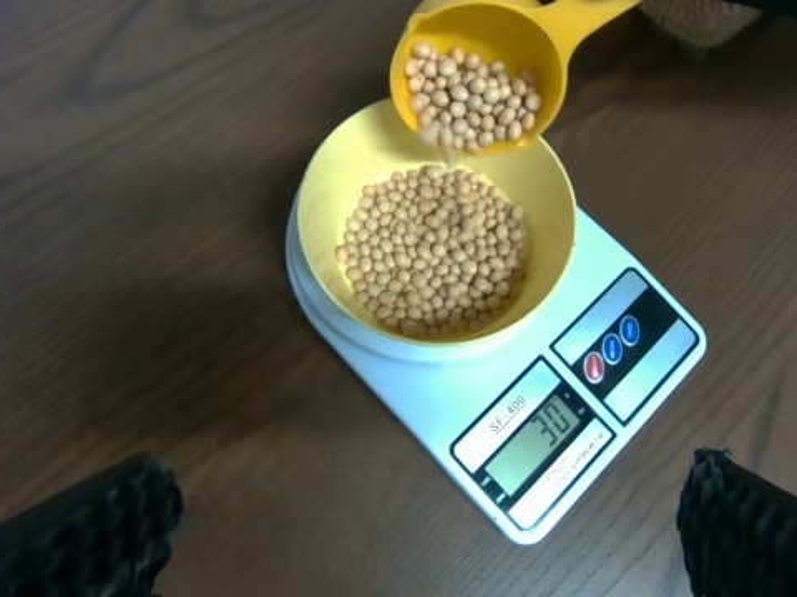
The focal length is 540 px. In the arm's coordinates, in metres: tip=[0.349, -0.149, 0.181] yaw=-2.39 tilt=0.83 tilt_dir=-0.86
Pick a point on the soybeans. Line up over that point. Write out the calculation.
Soybeans: at (430, 249)
Spot straight below the gripper: (414, 503)
Gap right in the picture ≈ 0.005 m
Gap up in the picture ≈ 0.123 m
Picture right, in the arm's axes = (cos(yaw), sin(yaw)) = (cos(-2.39), sin(-2.39)) = (-0.731, -0.683)
Picture up, in the arm's axes = (-sin(yaw), cos(yaw)) = (0.683, -0.731)
Move = gap right × picture right + gap up × picture up = 0.005 × (-0.731, -0.683) + 0.123 × (0.683, -0.731) = (0.080, -0.093) m
Target = tip + move = (0.349, -0.149) + (0.080, -0.093) = (0.429, -0.242) m
Length of the move = √(0.080² + (-0.093)²) = 0.123 m
Lined up already (within 0.02 m)? 0.123 ≥ 0.02, so no
